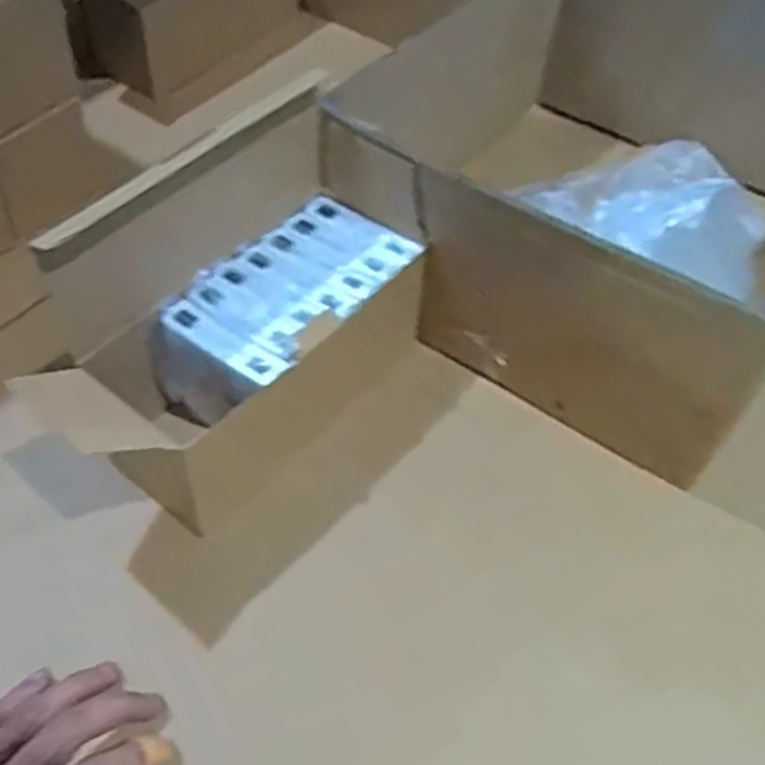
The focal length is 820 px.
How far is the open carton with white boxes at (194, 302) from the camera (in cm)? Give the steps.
Edge pixels: (61, 436), (396, 231)
Physical size: about 23.6 cm
Size in pixels = sqrt((396 - 61)^2 + (436 - 231)^2) = 393 px
Distance from the camera = focal length * physical size / size in pixels = 820 * 23.6 / 393 = 49.2 cm
